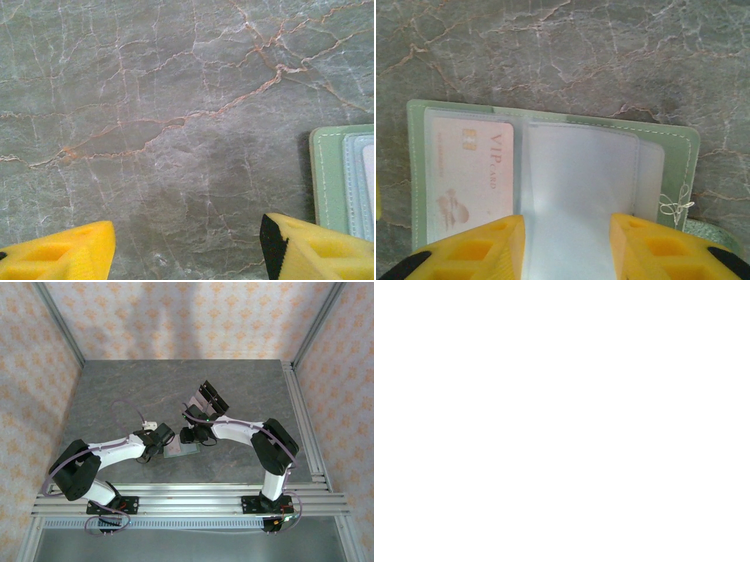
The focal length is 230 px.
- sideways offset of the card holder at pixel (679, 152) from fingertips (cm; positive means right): 5
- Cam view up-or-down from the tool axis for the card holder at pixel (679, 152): up
